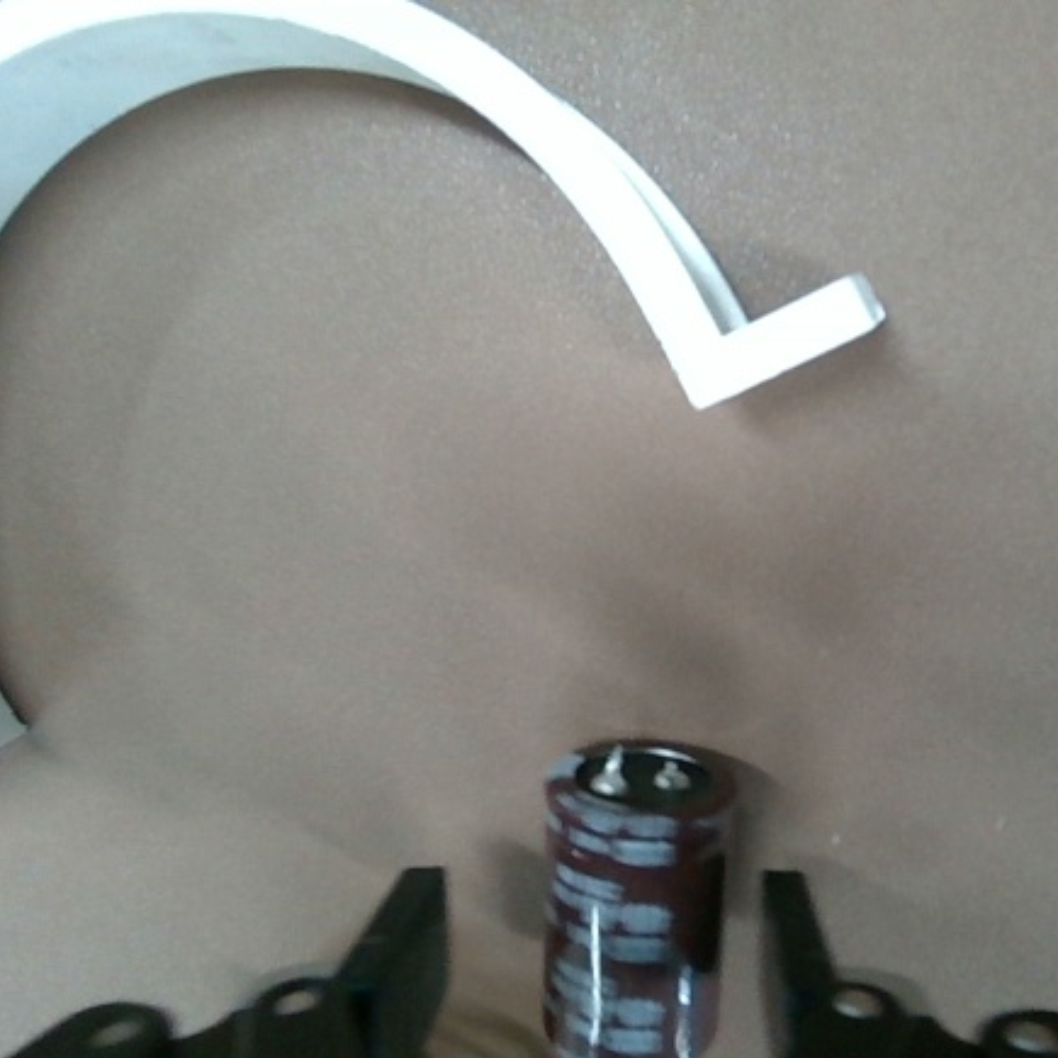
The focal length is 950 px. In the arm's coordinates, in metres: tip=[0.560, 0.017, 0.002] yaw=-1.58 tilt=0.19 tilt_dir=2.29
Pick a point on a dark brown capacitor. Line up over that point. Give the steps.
Dark brown capacitor: pixel (631, 908)
Spot straight below the gripper: (600, 950)
Gap right in the image ≈ 0.010 m
Gap up in the image ≈ 0.019 m
Image right, in the arm's axes = (cos(yaw), sin(yaw)) = (cos(-1.58), sin(-1.58)) = (-0.009, -1.000)
Image up, in the arm's axes = (-sin(yaw), cos(yaw)) = (1.000, -0.009)
Move = gap right * image right + gap up * image up = 0.010 * (-0.009, -1.000) + 0.019 * (1.000, -0.009) = (0.019, -0.010) m
New position = tip + move = (0.560, 0.017) + (0.019, -0.010) = (0.579, 0.007) m
Length of the move = sqrt(0.019^2 + (-0.010)^2) = 0.021 m
Lined up already (within 0.02 m)? 0.021 >= 0.02, so no
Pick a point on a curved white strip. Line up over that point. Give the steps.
Curved white strip: pixel (276, 44)
Spot straight below the gripper: (600, 950)
Gap right in the image ≈ -0.039 m
Gap up in the image ≈ 0.144 m
Image right, in the arm's axes = (cos(yaw), sin(yaw)) = (cos(-1.58), sin(-1.58)) = (-0.009, -1.000)
Image up, in the arm's axes = (-sin(yaw), cos(yaw)) = (1.000, -0.009)
Move = gap right * image right + gap up * image up = -0.039 * (-0.009, -1.000) + 0.144 * (1.000, -0.009) = (0.144, 0.038) m
New position = tip + move = (0.560, 0.017) + (0.144, 0.038) = (0.704, 0.055) m
Length of the move = sqrt(0.144^2 + 0.038^2) = 0.149 m
Lined up already (within 0.02 m)? 0.149 >= 0.02, so no
